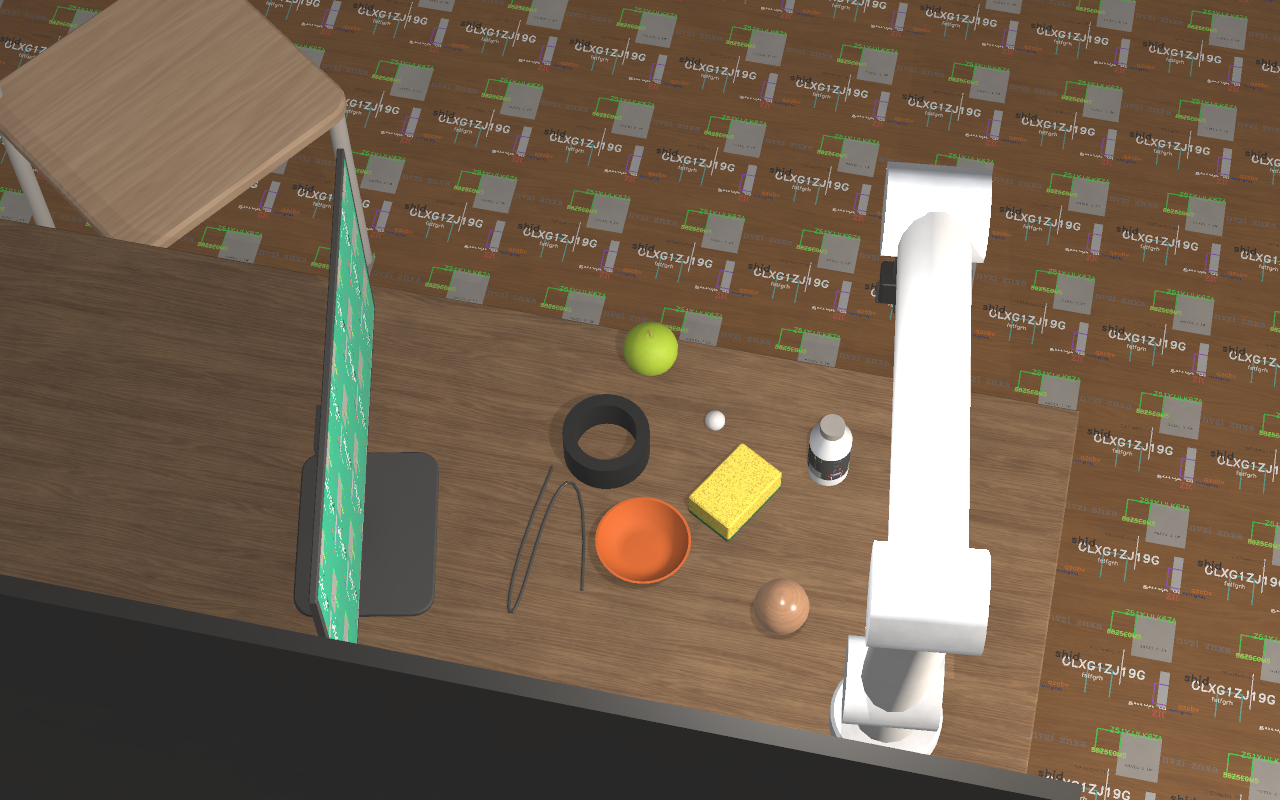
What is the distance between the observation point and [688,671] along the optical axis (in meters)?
2.98

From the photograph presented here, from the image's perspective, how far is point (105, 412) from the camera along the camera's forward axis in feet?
10.35

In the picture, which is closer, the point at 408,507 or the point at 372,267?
the point at 408,507

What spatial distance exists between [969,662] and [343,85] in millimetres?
1999

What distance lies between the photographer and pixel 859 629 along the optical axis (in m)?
3.00

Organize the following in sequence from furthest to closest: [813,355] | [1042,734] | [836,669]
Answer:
[813,355] > [1042,734] > [836,669]

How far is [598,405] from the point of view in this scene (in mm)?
3096

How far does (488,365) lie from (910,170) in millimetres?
765

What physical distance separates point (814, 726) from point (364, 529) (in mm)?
598

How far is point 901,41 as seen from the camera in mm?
4552

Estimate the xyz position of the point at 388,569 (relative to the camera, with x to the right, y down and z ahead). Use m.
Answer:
(-0.304, 0.205, 3.033)

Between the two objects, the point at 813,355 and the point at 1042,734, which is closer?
the point at 1042,734

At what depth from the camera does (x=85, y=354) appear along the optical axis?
319.4 cm

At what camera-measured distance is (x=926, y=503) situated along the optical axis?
93.57 inches

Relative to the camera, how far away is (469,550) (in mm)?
3055

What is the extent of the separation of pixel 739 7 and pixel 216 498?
1859mm

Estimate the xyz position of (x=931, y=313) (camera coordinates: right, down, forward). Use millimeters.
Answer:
(292, -87, 2513)

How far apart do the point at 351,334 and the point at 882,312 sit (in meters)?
1.58

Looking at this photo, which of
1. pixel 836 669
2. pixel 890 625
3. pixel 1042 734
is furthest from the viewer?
pixel 1042 734

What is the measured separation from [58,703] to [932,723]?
0.95m

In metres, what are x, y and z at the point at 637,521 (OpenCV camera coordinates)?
(-0.003, 0.149, 3.063)

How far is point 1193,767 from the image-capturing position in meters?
3.87
